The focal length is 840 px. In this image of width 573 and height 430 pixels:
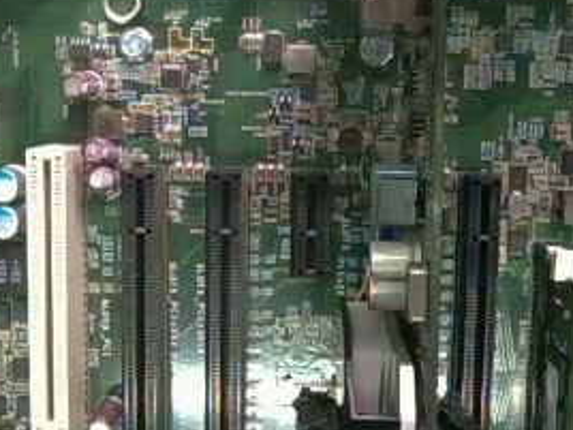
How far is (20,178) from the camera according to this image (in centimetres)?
20.6

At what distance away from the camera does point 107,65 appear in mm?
206

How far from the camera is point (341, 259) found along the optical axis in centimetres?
21.0

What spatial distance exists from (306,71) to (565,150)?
6.6 cm

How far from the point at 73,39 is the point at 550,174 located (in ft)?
0.40

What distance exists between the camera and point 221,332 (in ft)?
0.70

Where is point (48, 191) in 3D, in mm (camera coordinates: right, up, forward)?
(-55, 6, 200)

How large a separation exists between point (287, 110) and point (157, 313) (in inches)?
2.37

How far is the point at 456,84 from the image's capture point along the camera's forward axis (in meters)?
0.20

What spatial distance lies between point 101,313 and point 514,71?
0.388 ft

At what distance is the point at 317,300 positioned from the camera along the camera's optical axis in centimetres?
21.2

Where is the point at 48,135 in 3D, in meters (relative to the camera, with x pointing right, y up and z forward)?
(-0.058, 0.020, 0.209)

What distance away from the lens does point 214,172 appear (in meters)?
0.21

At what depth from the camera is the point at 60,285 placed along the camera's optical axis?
0.20 meters

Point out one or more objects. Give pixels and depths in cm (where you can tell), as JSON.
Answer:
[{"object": "gpu", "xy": [383, 381]}, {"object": "green motherboard", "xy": [259, 71], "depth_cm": 20.4}]
